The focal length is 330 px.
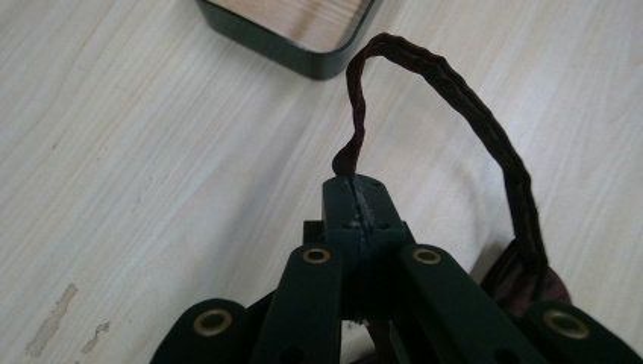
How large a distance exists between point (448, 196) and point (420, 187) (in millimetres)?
16

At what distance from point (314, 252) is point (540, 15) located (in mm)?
229

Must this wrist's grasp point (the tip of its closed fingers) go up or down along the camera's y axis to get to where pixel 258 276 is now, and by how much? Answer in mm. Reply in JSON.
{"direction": "down", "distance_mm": 43}

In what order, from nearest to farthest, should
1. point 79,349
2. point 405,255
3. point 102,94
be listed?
point 405,255 → point 79,349 → point 102,94

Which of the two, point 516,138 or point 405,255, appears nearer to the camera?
point 405,255

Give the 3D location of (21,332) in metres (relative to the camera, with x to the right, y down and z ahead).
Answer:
(-0.154, 0.077, 0.168)

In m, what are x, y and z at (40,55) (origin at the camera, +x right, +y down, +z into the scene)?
(-0.165, -0.075, 0.192)

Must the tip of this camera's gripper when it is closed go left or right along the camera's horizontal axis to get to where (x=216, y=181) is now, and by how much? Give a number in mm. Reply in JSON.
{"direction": "left", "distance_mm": 69}

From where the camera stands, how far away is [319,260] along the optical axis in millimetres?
74

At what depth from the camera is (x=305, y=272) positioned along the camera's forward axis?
0.069m

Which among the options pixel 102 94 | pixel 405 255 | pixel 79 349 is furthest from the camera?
pixel 102 94

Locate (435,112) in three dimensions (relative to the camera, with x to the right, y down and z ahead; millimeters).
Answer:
(68, -41, 196)

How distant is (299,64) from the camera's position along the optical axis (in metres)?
0.184

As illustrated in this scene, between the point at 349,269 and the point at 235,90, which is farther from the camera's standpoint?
the point at 235,90

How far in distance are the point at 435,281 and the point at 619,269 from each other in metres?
0.192

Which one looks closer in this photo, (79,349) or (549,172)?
(79,349)

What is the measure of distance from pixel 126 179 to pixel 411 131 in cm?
16.4

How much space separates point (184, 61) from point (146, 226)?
0.098 meters

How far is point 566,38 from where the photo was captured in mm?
207

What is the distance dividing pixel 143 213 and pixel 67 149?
0.189 ft

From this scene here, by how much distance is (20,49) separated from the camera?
7.57 inches

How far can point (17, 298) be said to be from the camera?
0.561ft

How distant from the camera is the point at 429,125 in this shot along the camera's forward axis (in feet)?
0.638

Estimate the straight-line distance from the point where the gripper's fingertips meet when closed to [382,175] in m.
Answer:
0.080

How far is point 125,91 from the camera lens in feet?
0.624

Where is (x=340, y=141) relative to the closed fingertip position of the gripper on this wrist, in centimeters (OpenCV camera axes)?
(0.1, -3.1, 7.7)

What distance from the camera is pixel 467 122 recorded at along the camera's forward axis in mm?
195
